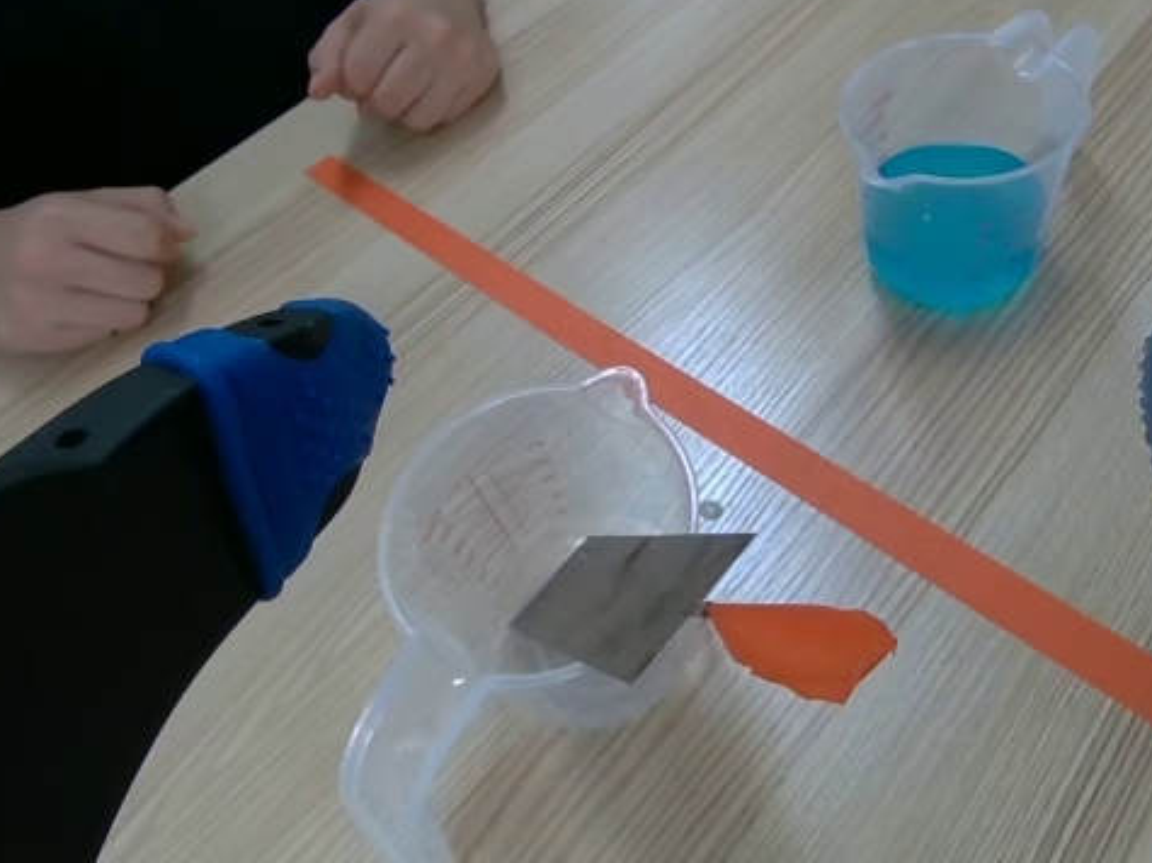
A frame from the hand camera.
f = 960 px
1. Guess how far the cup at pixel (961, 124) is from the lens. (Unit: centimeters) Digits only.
42.3
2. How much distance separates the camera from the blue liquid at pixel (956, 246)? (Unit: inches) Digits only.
14.4
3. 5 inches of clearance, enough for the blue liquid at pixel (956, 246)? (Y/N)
Y
